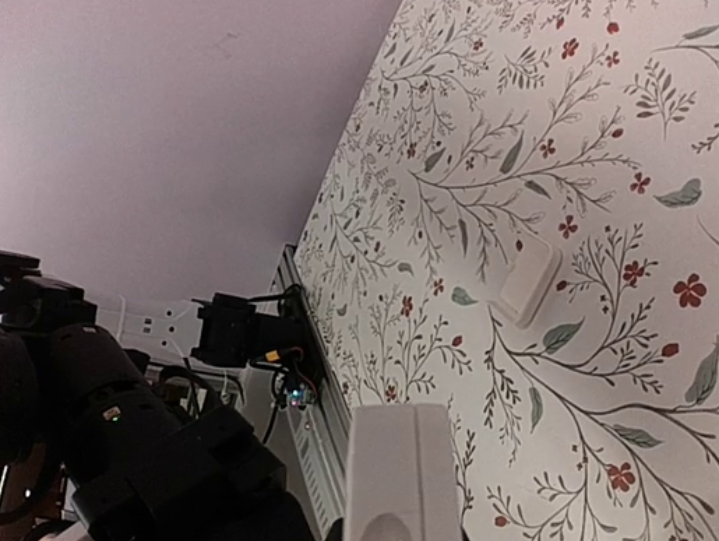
The camera's distance to the spot at pixel (691, 55) comes out to 7.8 inches.
The spot at pixel (654, 179) has a depth from the camera of 8.5 inches.
The depth of the spot at pixel (408, 129) is 19.3 inches.
From where the picture was taken, the spot at pixel (566, 496) is about 8.6 inches away.
The spot at pixel (691, 55) and the spot at pixel (709, 417) are 7.5 inches apart.
The distance separating the spot at pixel (348, 66) and the spot at pixel (408, 129) is roughly 10.1 inches.
The distance between the lens and the spot at pixel (416, 52) is 20.3 inches.
